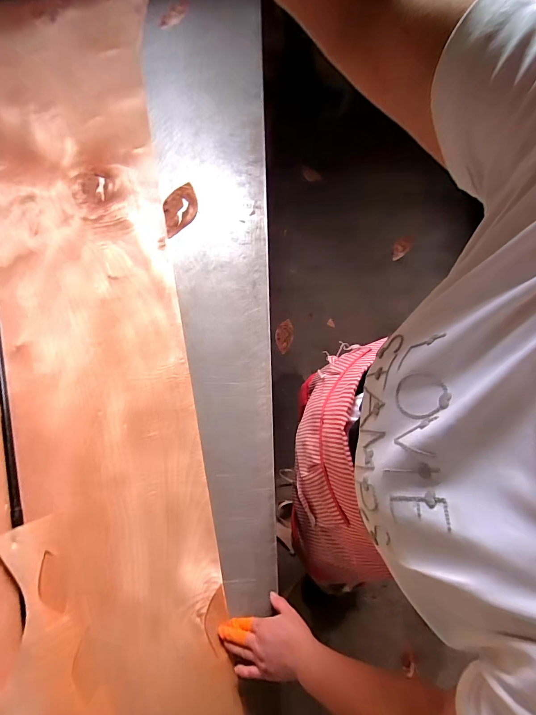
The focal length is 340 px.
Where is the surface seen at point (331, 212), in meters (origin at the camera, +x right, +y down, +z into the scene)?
(0.299, -0.682, 1.620)

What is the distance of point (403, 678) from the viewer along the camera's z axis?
390 millimetres

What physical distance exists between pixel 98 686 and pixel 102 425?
40.5cm

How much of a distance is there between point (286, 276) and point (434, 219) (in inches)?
29.93

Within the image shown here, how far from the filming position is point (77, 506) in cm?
62.2

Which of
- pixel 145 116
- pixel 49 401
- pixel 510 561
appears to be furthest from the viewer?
pixel 145 116

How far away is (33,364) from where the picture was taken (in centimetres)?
73.1

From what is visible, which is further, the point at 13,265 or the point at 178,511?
the point at 13,265

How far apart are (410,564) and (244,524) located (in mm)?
432

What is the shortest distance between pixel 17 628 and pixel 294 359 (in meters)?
1.201

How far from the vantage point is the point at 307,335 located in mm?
1581

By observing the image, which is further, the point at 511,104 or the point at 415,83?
the point at 415,83

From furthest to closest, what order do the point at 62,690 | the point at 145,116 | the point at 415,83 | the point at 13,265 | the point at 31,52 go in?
the point at 31,52
the point at 145,116
the point at 13,265
the point at 62,690
the point at 415,83

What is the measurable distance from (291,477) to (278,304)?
758 millimetres

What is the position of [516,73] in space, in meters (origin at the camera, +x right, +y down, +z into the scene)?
(0.147, -0.168, 0.204)

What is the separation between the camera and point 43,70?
1.135 metres

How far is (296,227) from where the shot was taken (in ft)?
5.367

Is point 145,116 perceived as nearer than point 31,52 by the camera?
Yes

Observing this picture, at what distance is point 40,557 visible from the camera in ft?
1.928

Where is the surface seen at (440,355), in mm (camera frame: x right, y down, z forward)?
(128, -1, 256)

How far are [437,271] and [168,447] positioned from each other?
154.5cm

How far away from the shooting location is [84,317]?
2.525 feet

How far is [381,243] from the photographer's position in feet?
5.434
